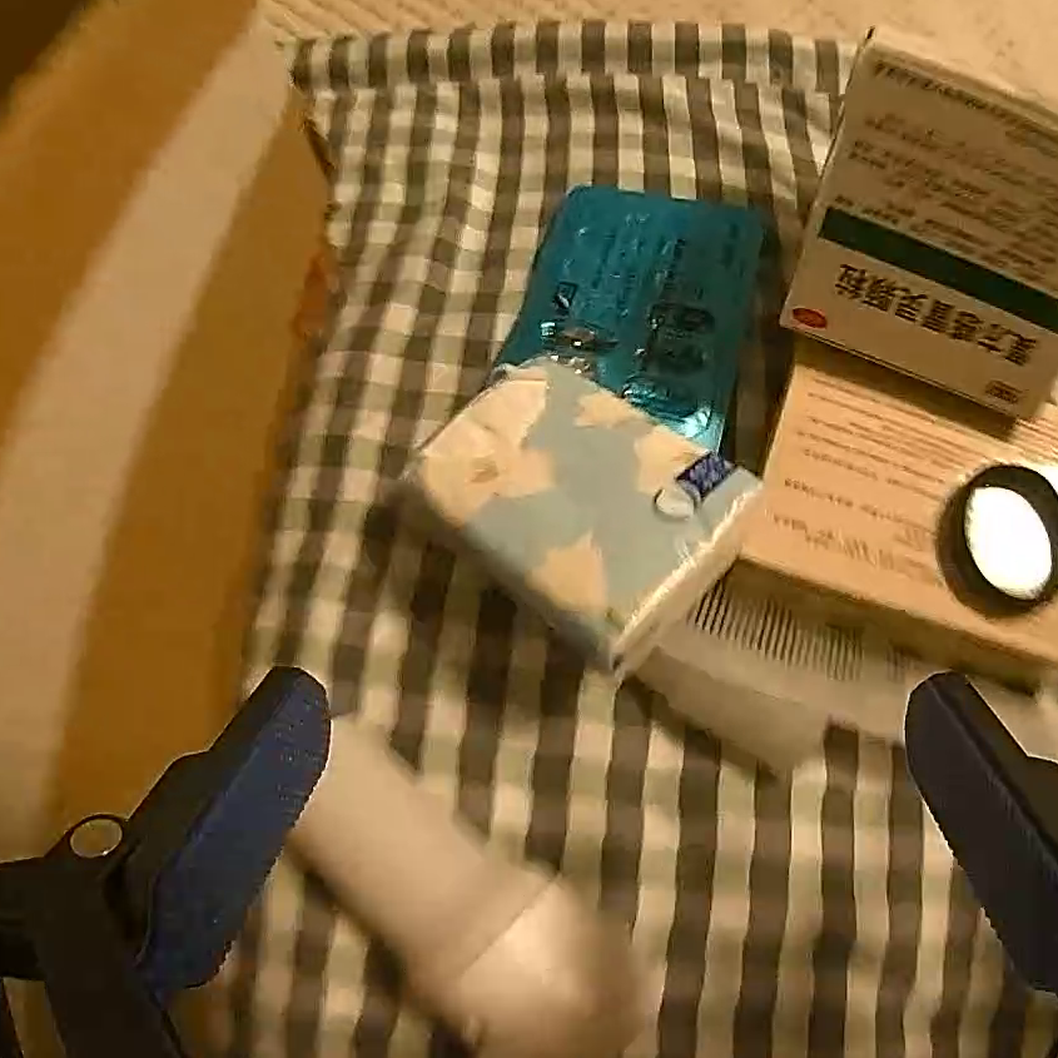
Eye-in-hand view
Q1. Seen from the camera, which direction should I sweep my arm to get from the teal blister pack at pixel (x=646, y=298) over to the white bottle at pixel (x=458, y=910): left or right?
A) right
B) left
A1. B

Q2. If the column index for the white bottle at pixel (x=458, y=910) were accidentally copied from the teal blister pack at pixel (x=646, y=298), would it be too small or too large, with columns numbered left to right?
A) too small
B) too large
A2. B

Q3. Suppose the wrist-camera picture is spun 180 degrees. Of the white bottle at pixel (x=458, y=910) or the teal blister pack at pixel (x=646, y=298), which ends up closer to the image's bottom?
A) the white bottle
B) the teal blister pack
A3. B

